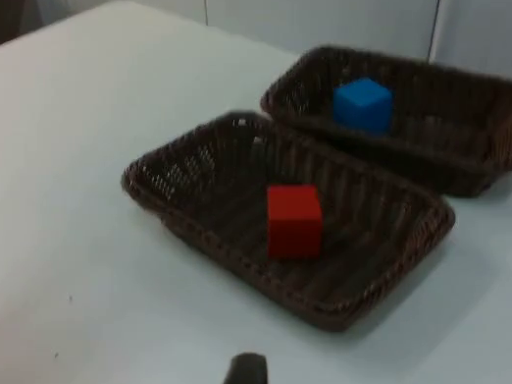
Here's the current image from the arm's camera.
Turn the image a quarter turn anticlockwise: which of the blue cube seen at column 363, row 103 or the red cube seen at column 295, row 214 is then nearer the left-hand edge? the blue cube
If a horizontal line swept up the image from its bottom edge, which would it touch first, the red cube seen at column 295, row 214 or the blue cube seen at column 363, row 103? the red cube
